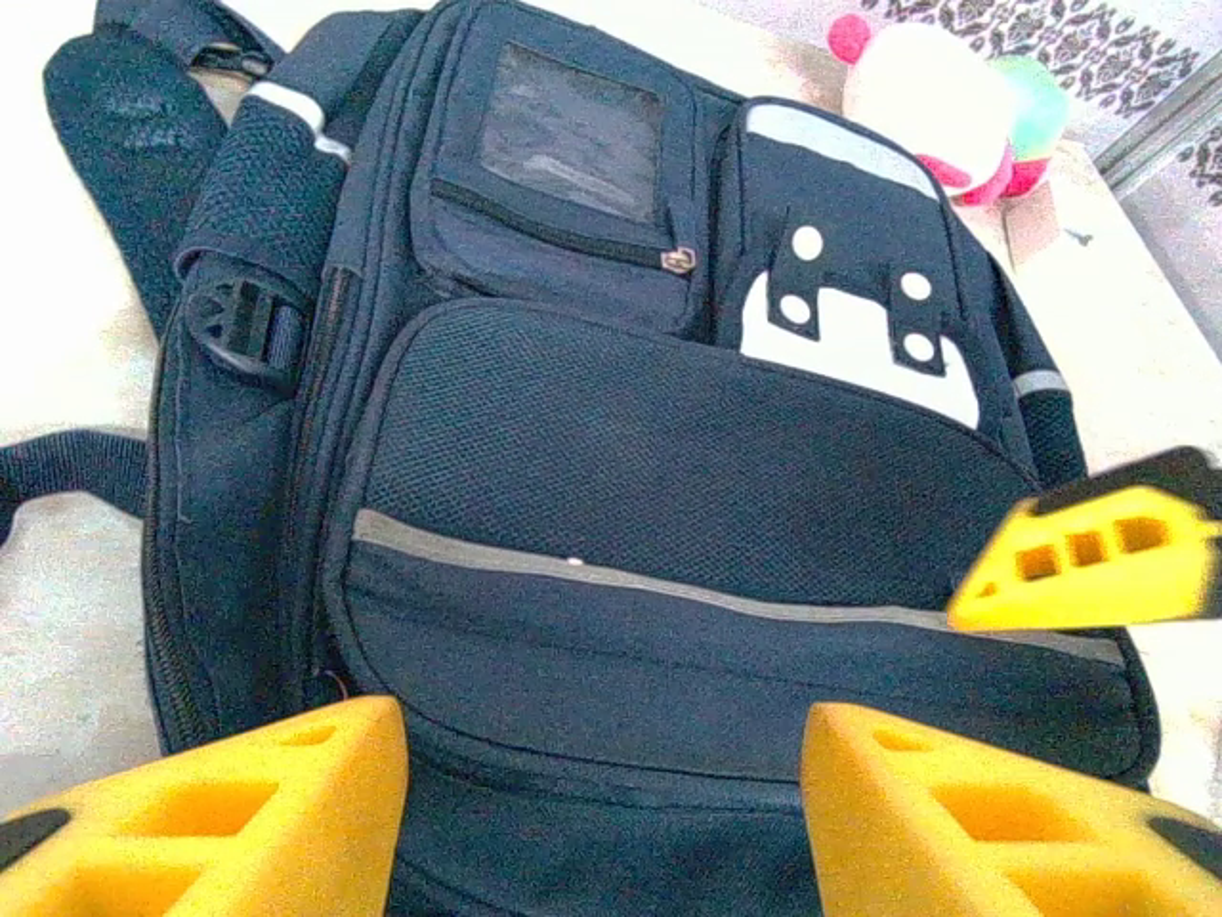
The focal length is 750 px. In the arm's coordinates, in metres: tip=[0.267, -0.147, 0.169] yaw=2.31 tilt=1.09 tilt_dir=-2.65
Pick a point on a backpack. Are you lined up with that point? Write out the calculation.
Backpack: pixel (631, 459)
Spot straight below the gripper: (415, 830)
Gap right in the image ≈ 0.054 m
Gap up in the image ≈ 0.112 m
Image right, in the arm's axes = (cos(yaw), sin(yaw)) = (cos(2.31), sin(2.31)) = (-0.674, 0.739)
Image up, in the arm's axes = (-sin(yaw), cos(yaw)) = (-0.739, -0.674)
Move = gap right × image right + gap up × image up = 0.054 × (-0.674, 0.739) + 0.112 × (-0.739, -0.674) = (-0.119, -0.036) m
New position = tip + move = (0.267, -0.147) + (-0.119, -0.036) = (0.148, -0.183) m
Length of the move = √((-0.119)² + (-0.036)²) = 0.124 m
Lined up (within 0.02 m)? 0.124 ≥ 0.02, so no
